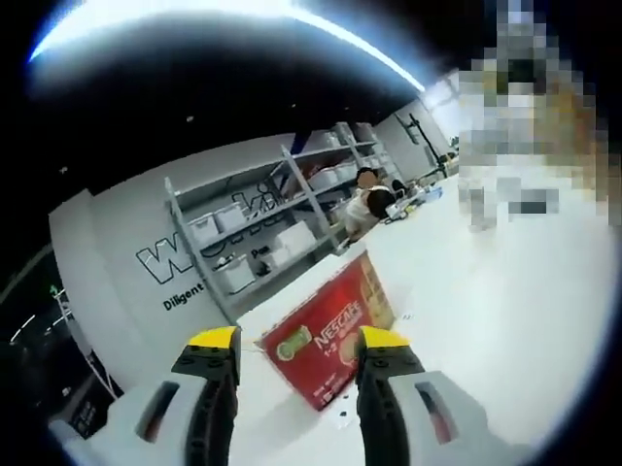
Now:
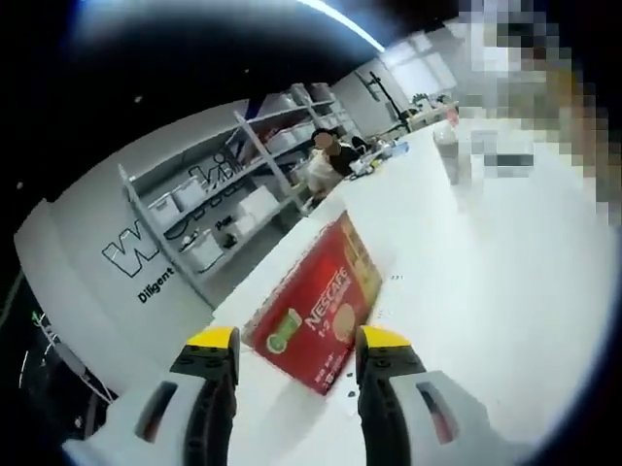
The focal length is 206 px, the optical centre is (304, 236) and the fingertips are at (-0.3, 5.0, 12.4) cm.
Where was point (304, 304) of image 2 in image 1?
[316, 324]
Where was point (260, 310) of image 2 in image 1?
[277, 324]
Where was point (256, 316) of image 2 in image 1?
[272, 328]
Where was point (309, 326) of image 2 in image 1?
[317, 344]
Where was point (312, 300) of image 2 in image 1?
[323, 322]
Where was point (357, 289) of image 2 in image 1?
[367, 321]
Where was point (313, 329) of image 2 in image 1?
[320, 348]
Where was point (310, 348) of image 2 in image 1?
[315, 364]
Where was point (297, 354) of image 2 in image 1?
[302, 367]
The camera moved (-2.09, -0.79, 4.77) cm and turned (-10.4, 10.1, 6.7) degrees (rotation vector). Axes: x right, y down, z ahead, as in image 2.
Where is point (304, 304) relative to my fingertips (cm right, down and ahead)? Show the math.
Same point in image 1: (316, 324)
Lens distortion: too large to triangulate
Depth ≈ 23.4 cm
Right of the camera ≈ 0.0 cm
Down from the camera ≈ 8.1 cm
Offset = (right, down, depth) - fingertips = (0.0, 8.1, 23.4) - (-0.3, 5.0, 12.4) = (0.3, 3.1, 11.0) cm
If I closed now, would that point be between the fingertips? no
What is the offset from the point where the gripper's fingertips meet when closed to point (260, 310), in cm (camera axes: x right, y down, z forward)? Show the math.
Same point in image 1: (277, 324)
Lens distortion: too large to triangulate
Depth ≈ 20.5 cm
Right of the camera ≈ -4.6 cm
Down from the camera ≈ 7.9 cm
Offset = (right, down, depth) - fingertips = (-4.6, 7.9, 20.5) - (-0.3, 5.0, 12.4) = (-4.3, 2.9, 8.1) cm
If I closed now, would that point be between the fingertips? no
